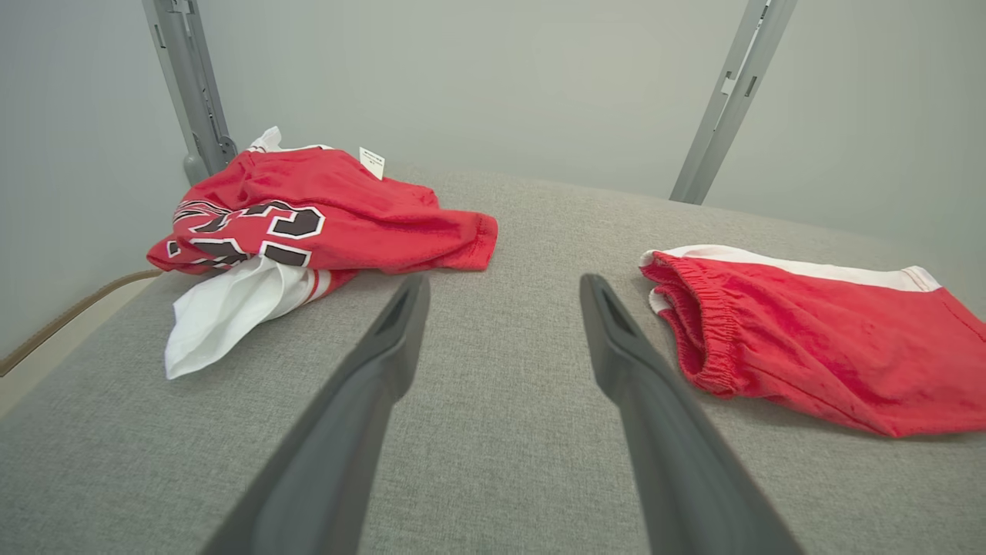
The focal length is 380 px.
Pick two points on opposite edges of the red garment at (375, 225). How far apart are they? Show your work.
True size: about 25.1 cm
Endpoints: (182, 200), (495, 242)
Apparent size = sqrt((495 - 182)^2 + (242 - 200)^2) = 316 px
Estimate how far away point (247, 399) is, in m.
0.209
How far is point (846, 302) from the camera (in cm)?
30.6
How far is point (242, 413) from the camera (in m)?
0.203
